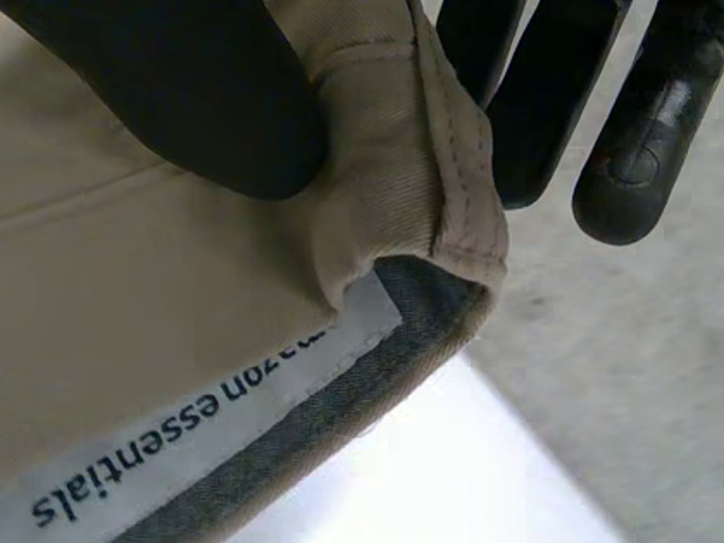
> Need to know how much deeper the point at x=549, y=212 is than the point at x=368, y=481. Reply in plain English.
From the viewpoint, the point at x=549, y=212 is farther than the point at x=368, y=481 by approximately 0.128 m.
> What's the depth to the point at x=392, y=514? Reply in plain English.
From the lens, the point at x=392, y=514 is about 0.403 m away.
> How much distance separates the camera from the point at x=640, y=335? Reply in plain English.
The camera is separated from the point at x=640, y=335 by 0.522 m.
